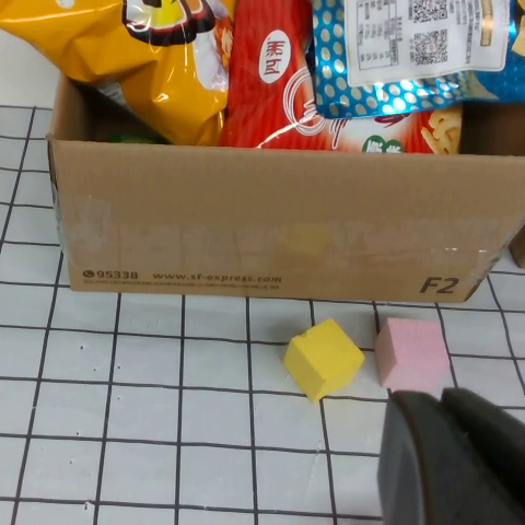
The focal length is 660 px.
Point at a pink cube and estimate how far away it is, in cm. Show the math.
Pixel: (411, 347)
Opposite edges: (376, 354), (447, 354)
Span in pixels = 447 − 376 = 71 px
Real span ≈ 4.6 cm
Distance = focal length × real span ÷ span in pixels = 660 × 4.6 ÷ 71 = 42.8 cm
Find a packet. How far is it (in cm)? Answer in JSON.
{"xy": [155, 55], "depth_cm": 41.9}
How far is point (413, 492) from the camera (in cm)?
9.4
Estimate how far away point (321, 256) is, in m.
0.455
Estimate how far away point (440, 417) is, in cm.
9.9
